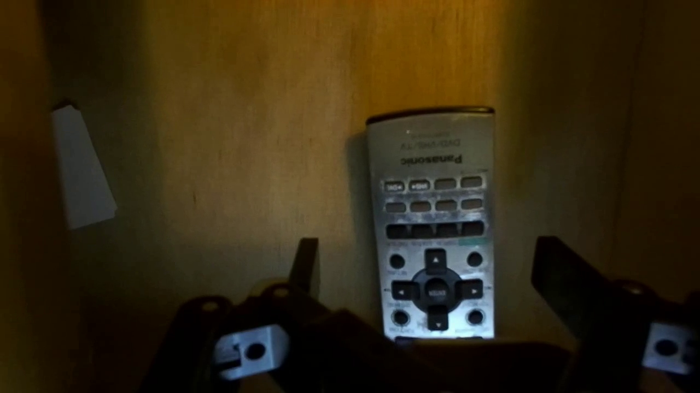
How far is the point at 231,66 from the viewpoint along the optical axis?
0.189 meters

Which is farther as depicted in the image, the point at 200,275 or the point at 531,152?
the point at 200,275

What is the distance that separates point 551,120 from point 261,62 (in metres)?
0.133

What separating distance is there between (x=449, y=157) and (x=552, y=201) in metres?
0.058

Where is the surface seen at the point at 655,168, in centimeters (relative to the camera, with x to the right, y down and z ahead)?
(11.7, -1.2, 15.5)

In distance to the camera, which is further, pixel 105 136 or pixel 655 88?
pixel 105 136

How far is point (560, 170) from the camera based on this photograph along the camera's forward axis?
0.178 metres

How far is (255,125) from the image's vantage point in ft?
0.631

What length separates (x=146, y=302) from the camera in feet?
0.721

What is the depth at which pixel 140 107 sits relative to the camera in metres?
0.198

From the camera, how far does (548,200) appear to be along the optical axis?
181 millimetres

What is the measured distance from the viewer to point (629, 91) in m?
0.168

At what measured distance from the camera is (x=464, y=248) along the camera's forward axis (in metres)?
0.168

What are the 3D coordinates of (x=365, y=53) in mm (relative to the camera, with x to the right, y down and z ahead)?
(6, -66, 180)

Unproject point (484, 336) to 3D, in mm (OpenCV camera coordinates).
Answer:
(58, 61, 177)

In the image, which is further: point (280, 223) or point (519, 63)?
point (280, 223)

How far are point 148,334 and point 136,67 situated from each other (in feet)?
0.470

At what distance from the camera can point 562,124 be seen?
0.174 meters

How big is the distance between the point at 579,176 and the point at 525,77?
50mm

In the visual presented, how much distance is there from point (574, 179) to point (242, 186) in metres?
0.154

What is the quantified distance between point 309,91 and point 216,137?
0.170ft
